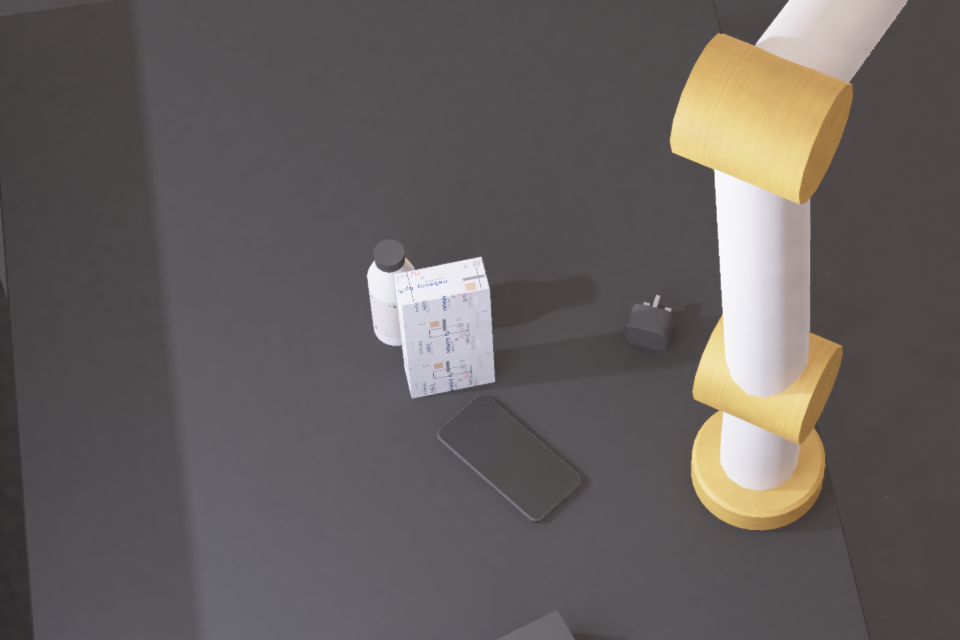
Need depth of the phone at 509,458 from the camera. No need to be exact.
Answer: The phone at 509,458 lies at roughly 2.7 m from the camera.
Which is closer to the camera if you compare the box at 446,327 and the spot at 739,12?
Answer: The nearer to the camera, of the box at 446,327 and the spot at 739,12, is the box at 446,327.
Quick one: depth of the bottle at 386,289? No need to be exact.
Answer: Looking through the camera, the bottle at 386,289 is about 2.7 m away.
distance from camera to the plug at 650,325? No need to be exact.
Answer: The camera is separated from the plug at 650,325 by 2.8 m.
